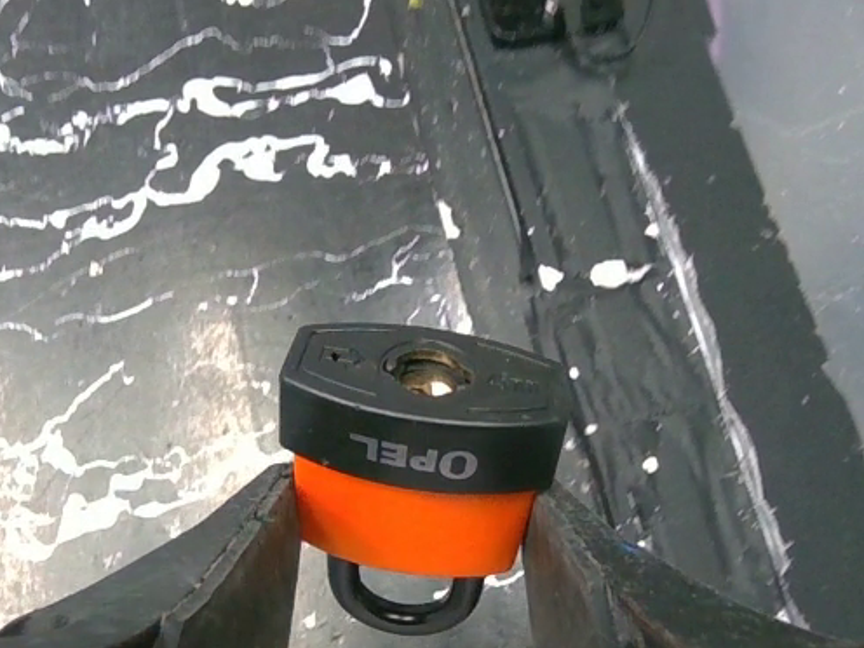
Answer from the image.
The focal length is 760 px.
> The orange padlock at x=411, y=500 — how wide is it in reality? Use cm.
4.4 centimetres.
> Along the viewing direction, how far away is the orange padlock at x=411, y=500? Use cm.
12.3 centimetres.
